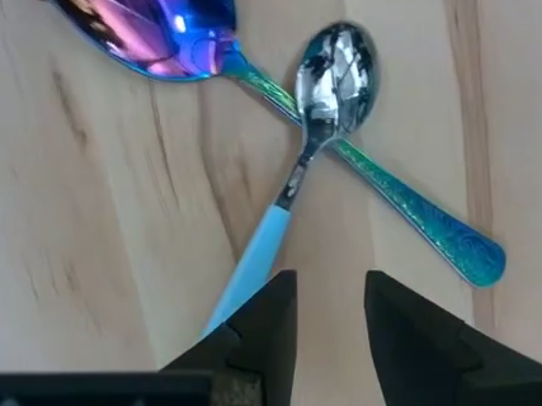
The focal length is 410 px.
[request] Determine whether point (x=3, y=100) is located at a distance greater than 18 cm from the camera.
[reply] nope
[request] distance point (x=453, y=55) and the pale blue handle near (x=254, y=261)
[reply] 10.6 cm
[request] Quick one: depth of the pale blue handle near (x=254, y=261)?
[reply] 14.0 cm
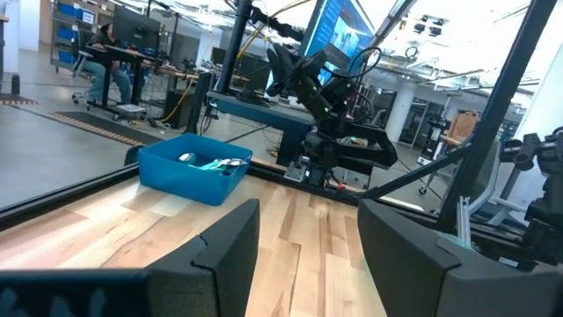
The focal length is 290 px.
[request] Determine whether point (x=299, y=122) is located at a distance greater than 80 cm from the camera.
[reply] yep
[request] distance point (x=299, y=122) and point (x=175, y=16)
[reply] 461.0 cm
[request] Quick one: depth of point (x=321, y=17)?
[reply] 90.2 cm
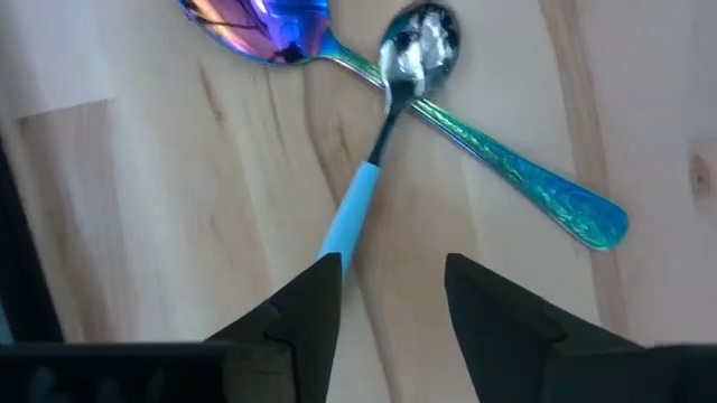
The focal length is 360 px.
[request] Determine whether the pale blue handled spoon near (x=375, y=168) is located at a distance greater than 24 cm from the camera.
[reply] nope
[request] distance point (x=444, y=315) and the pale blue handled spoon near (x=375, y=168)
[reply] 6.8 cm
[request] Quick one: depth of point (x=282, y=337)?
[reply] 5.9 cm
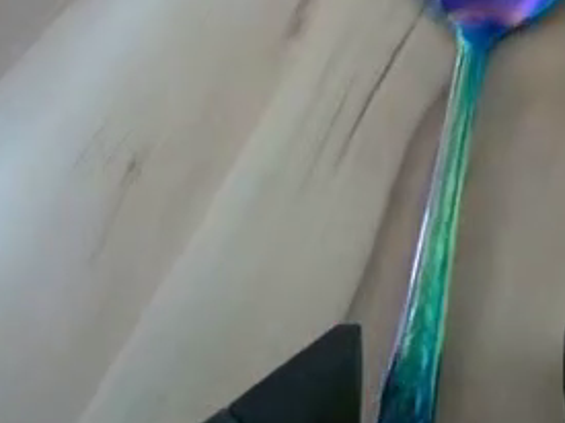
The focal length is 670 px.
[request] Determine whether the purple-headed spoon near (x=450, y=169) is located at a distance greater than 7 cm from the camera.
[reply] yep
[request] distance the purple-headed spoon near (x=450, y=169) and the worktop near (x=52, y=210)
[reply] 7.9 cm
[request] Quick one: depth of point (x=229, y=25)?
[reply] 15.2 cm
